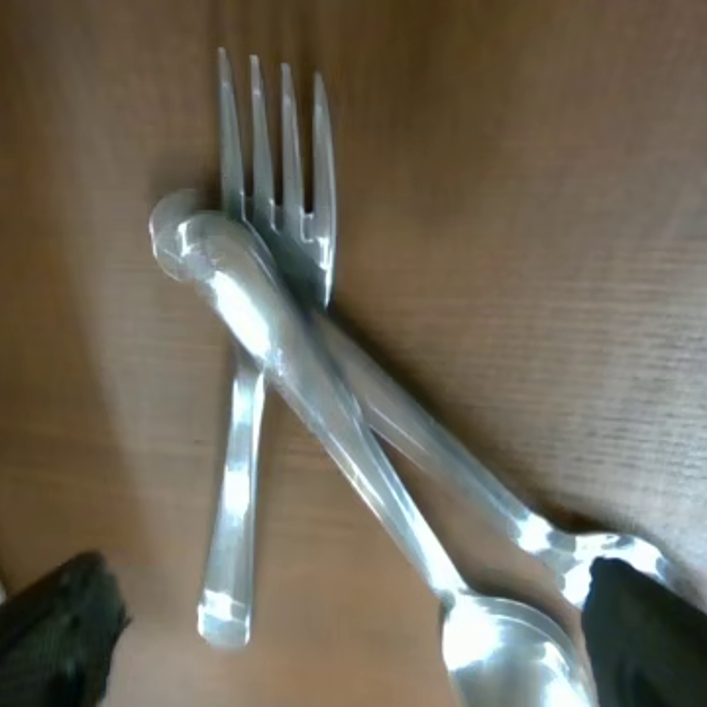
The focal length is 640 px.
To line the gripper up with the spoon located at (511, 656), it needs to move 5 cm right.
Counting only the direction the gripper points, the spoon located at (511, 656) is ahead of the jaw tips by 6 cm.
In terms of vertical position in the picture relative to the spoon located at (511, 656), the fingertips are further up.
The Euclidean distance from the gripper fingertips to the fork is 8 cm.
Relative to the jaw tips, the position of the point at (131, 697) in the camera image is lower.
